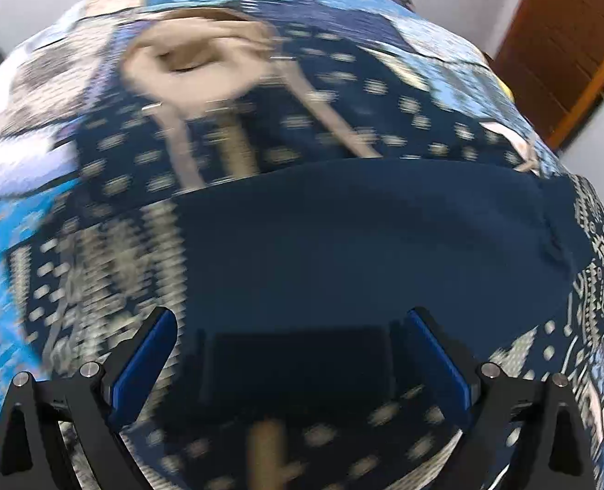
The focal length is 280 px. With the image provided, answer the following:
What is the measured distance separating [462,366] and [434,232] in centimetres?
9.4

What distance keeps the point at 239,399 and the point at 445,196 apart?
16.1 cm

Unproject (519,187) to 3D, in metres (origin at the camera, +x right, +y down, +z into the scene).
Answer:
(0.156, -0.038, 0.155)

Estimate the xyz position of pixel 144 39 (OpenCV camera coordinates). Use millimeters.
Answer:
(-157, -207, 197)

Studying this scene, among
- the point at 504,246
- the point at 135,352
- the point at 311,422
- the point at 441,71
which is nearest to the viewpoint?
the point at 135,352

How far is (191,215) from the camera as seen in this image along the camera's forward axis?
0.155m

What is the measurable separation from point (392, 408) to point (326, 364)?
42 millimetres

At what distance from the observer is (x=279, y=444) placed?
0.114 meters

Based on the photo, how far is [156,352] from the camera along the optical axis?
8.5 cm

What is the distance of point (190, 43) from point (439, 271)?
10.24 inches

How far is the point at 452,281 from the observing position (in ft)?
0.461

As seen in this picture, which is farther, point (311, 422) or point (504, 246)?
point (504, 246)

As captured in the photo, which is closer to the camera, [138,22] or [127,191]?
[127,191]

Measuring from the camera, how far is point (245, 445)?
115mm

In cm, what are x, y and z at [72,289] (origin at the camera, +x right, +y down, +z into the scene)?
(-16.8, 3.5, 15.7)

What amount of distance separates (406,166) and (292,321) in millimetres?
108

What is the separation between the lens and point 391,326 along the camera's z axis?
134 mm

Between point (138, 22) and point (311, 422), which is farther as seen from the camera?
point (138, 22)

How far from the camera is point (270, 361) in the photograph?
134 mm

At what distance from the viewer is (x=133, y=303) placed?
15.6 cm

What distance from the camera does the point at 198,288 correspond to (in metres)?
0.152

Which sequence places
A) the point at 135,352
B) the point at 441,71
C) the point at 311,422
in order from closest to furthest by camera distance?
the point at 135,352, the point at 311,422, the point at 441,71

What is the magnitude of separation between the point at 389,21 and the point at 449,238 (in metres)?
0.345
